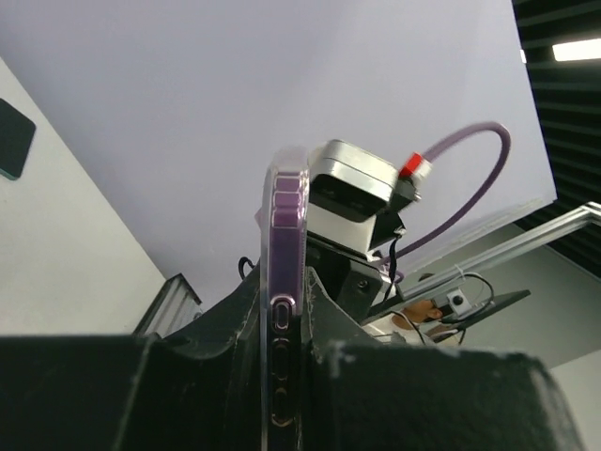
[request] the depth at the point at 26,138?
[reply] 23.9 inches
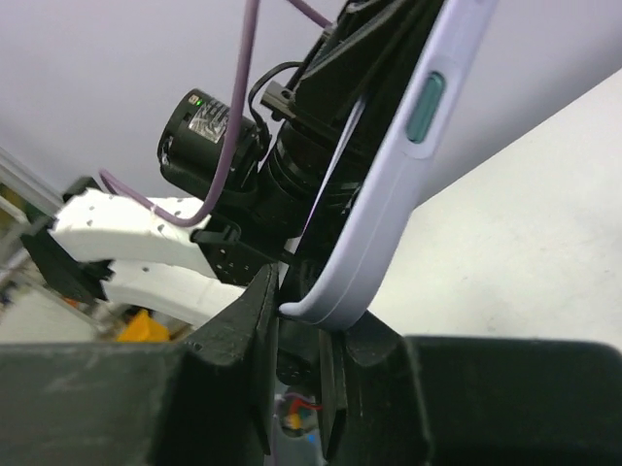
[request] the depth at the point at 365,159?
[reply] 7.1 inches
